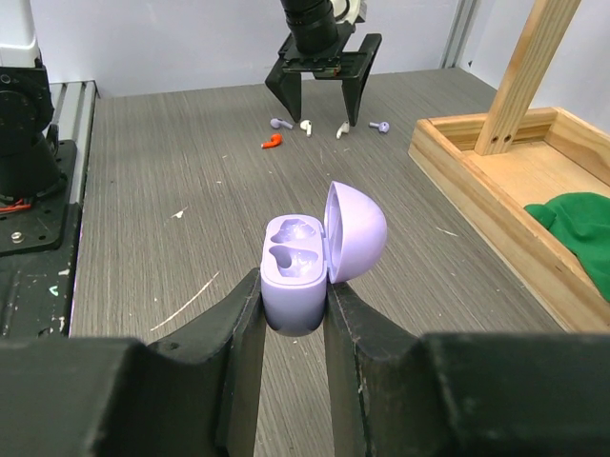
1. When you look at this photo, can you tell me which of the two, the spot at pixel (305, 318) or the spot at pixel (527, 147), is positioned farther away from the camera that took it?
the spot at pixel (527, 147)
2. How far back from the lens is the spot at pixel (384, 33)?
roughly 0.738 m
3. I wonder if the spot at pixel (182, 68) is further away from the camera than the spot at pixel (526, 107). Return a boolean.
true
4. how far apart the spot at pixel (182, 68) and the spot at pixel (384, 33)
roughly 0.398 m
5. need distance the spot at pixel (130, 124) to the spot at pixel (152, 142)
roughly 0.066 m
6. Estimate how far from the lens the spot at pixel (130, 124) is.
roughly 0.540 m
7. For this image, determine the depth of the spot at pixel (152, 142).
roughly 0.508 m
